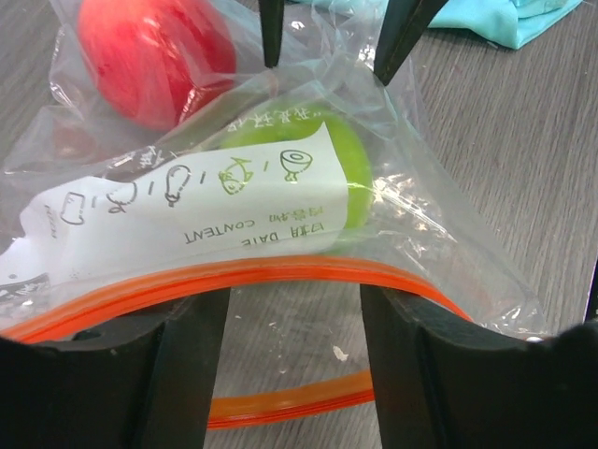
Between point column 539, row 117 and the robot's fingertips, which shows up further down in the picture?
The robot's fingertips

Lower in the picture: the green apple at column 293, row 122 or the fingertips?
The fingertips

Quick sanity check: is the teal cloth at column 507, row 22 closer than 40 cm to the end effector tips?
Yes

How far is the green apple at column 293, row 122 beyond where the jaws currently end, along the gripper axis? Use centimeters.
2.5 cm

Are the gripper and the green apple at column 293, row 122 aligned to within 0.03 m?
No

